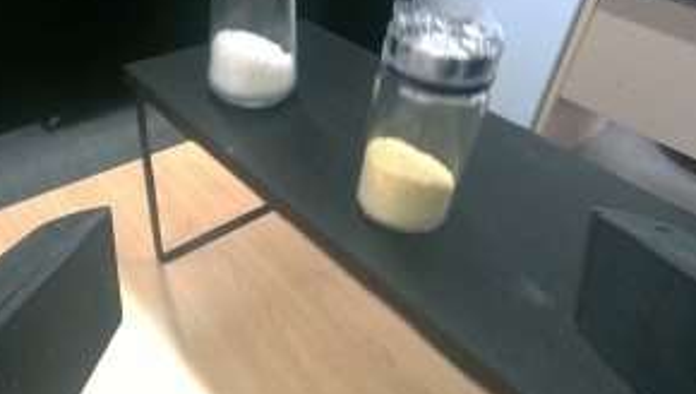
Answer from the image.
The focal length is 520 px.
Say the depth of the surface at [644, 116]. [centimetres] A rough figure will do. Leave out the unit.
162
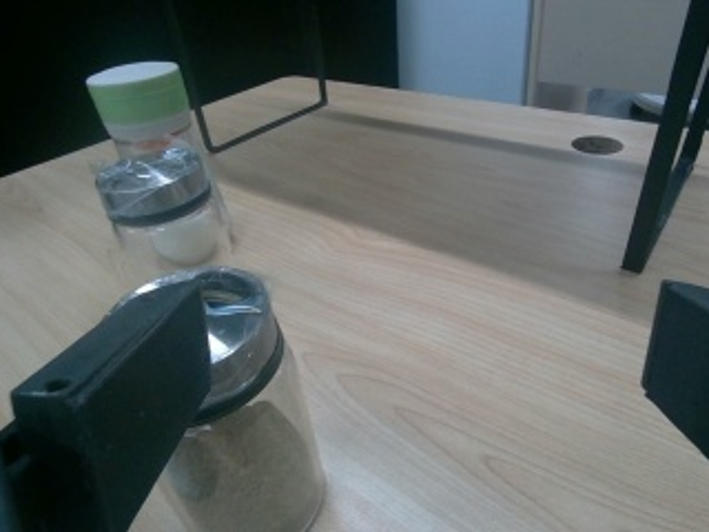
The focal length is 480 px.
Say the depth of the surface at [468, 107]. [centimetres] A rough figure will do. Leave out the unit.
76
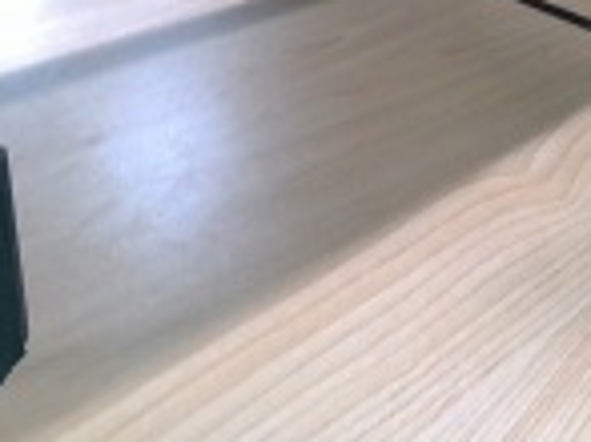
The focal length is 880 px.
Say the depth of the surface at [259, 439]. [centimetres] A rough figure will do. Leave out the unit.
34
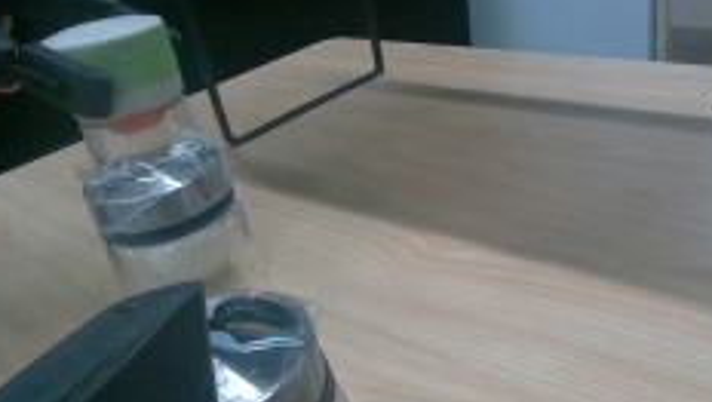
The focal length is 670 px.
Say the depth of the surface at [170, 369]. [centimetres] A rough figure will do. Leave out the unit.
8
